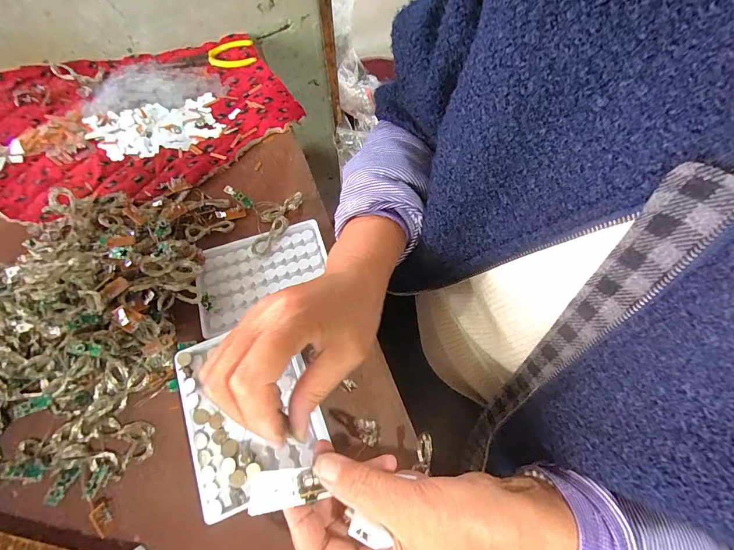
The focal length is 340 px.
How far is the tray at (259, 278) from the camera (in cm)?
34.0
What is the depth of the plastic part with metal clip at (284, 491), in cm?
20.0
